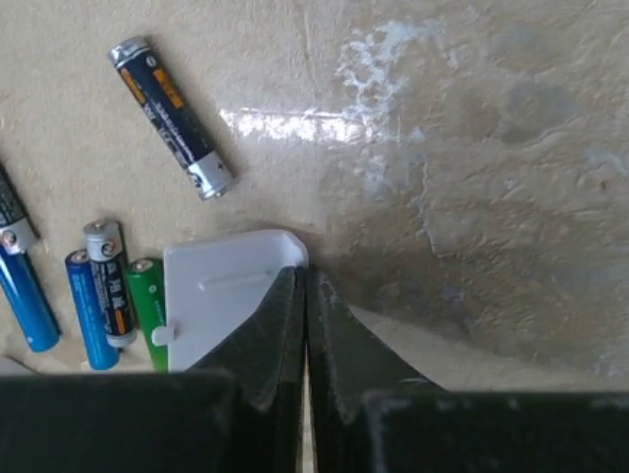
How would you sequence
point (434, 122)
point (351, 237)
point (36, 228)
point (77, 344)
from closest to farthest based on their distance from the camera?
point (434, 122) < point (351, 237) < point (36, 228) < point (77, 344)

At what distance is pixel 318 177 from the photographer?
0.137m

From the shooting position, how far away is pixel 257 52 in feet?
0.419

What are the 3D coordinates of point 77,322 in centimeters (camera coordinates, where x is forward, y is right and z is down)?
(20.2, -8.4, 3.0)

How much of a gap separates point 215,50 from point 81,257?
0.270ft

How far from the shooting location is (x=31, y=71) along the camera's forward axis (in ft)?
0.511

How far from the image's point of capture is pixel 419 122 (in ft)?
0.397

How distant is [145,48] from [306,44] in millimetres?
40

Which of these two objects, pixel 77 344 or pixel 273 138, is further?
pixel 77 344

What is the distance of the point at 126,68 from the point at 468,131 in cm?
8.0

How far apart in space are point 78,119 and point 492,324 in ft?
0.402

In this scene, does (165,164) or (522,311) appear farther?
(165,164)

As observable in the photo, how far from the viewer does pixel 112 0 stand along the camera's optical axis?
0.135 meters

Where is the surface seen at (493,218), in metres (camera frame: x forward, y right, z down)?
(0.125, 0.039, -0.004)

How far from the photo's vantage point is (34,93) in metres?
0.159

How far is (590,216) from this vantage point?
11.7 centimetres

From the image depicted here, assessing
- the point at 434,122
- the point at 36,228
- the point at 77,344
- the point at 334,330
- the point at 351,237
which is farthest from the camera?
the point at 77,344

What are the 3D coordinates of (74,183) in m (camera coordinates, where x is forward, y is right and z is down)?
(0.170, -0.072, -0.016)

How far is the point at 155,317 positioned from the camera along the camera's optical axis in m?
0.171

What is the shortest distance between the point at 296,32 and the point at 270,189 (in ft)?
0.130

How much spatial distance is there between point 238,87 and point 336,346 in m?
0.071

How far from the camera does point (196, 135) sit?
0.451ft

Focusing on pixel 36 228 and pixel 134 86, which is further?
pixel 36 228
